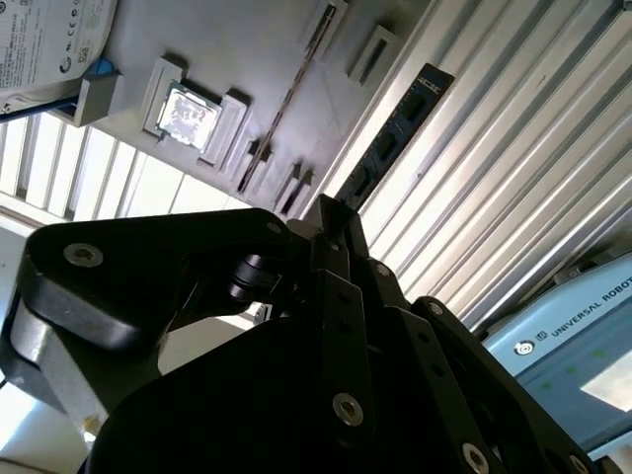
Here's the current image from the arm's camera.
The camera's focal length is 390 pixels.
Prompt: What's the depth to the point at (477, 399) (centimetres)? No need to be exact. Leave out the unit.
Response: 9

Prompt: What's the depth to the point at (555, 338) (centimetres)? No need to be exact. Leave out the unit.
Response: 33

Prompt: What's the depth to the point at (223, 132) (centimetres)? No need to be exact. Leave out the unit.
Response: 28

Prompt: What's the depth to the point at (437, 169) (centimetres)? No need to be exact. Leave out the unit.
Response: 30

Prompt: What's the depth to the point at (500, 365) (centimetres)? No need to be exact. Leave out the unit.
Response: 10

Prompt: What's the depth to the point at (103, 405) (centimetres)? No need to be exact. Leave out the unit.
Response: 6

